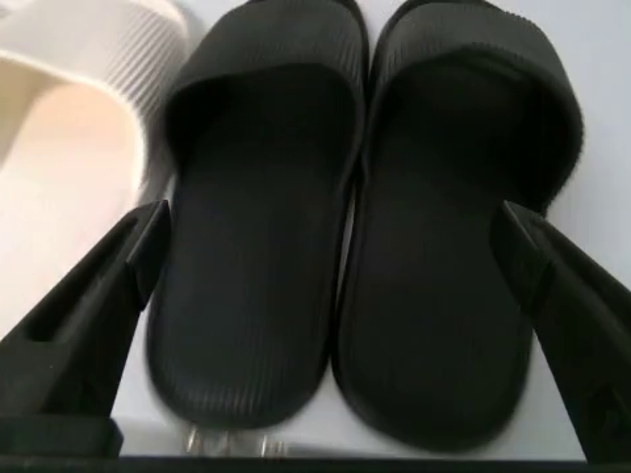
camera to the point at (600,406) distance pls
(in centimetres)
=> It's roughly 8.1 cm from the lens.
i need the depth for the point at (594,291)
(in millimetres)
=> Its depth is about 90 mm.
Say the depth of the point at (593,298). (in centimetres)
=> Maybe 8.7 cm.
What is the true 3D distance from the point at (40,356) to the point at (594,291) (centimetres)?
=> Around 10.5 cm.
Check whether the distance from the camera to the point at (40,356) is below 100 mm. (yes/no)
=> yes
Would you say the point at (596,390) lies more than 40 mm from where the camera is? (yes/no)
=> yes
